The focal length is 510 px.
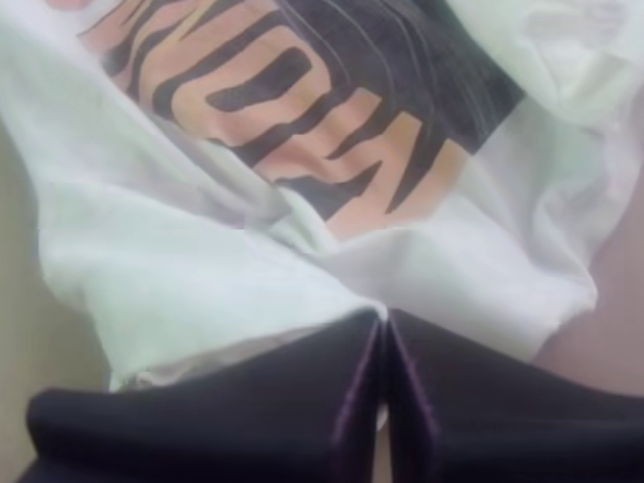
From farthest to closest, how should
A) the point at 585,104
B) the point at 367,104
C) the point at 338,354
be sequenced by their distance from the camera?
the point at 367,104
the point at 585,104
the point at 338,354

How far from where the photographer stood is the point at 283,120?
0.806ft

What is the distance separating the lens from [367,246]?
195 mm

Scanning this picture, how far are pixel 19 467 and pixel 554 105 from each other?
1.062ft

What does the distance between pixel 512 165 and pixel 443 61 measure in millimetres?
73

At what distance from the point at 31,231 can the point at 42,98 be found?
0.232 ft

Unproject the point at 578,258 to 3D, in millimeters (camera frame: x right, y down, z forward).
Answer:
(125, 10, 228)

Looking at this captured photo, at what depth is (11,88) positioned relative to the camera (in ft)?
0.737

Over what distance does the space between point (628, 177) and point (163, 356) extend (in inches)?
9.98

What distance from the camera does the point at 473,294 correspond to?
0.178 m

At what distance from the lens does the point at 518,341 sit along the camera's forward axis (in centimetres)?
17.1

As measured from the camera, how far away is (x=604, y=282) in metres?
0.229

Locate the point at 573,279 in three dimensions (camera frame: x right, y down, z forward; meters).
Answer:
(0.118, 0.020, 0.220)

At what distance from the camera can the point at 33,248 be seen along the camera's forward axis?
24.1 centimetres

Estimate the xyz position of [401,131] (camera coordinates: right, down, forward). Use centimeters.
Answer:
(4.0, -5.6, 25.2)

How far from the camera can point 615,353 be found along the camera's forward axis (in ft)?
0.710

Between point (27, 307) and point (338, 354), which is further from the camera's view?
point (27, 307)

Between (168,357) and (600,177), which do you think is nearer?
(168,357)

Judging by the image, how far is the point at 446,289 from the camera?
0.596 ft

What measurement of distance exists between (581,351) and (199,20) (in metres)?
0.268

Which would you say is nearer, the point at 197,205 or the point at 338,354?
the point at 338,354

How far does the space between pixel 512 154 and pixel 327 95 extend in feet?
0.337

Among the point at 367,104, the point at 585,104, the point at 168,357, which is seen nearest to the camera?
the point at 168,357
